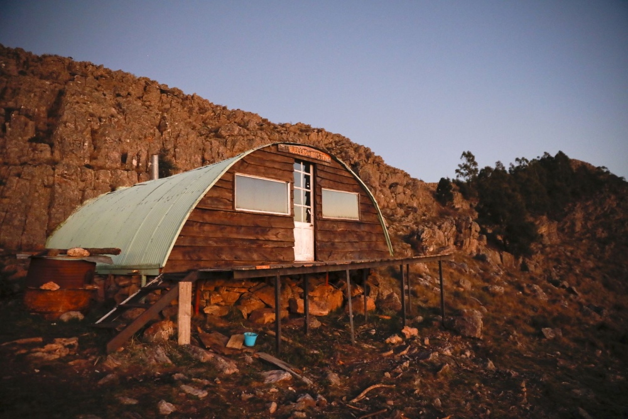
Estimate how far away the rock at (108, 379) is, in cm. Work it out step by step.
Endpoints: (97, 382), (118, 375)
Actual size ≈ 34.2 cm
Size in the image = √((118 − 97)² + (382 − 375)²) = 22 px
Focal length ≈ 400 px
Distance from the camera = focal length × actual size ÷ size in the image = 400 × 34.2 ÷ 22 = 621.8 cm
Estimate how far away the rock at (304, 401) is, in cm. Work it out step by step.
Endpoints: (295, 403), (316, 403)
Actual size ≈ 34.6 cm
Size in the image = 316 − 295 = 21 px
Distance from the camera = focal length × actual size ÷ size in the image = 400 × 34.6 ÷ 21 = 659.0 cm
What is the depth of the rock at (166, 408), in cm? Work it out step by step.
Endpoints: (157, 407), (175, 407)
Actual size ≈ 25.1 cm
Size in the image = 175 − 157 = 18 px
Distance from the camera = focal length × actual size ÷ size in the image = 400 × 25.1 ÷ 18 = 557.8 cm
